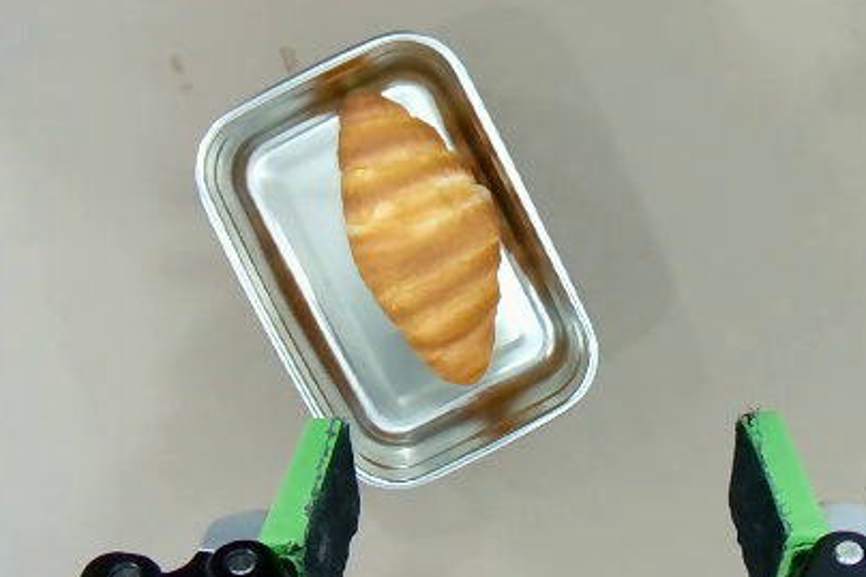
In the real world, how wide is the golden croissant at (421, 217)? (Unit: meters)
The golden croissant at (421, 217): about 0.067 m.
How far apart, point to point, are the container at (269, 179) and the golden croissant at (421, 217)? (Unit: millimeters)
Best guess: 89 mm.
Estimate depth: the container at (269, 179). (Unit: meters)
Somewhere near 0.370 m.
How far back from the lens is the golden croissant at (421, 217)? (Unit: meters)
Roughly 0.338 m from the viewpoint.
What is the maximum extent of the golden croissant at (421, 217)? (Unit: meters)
It's about 0.117 m long.
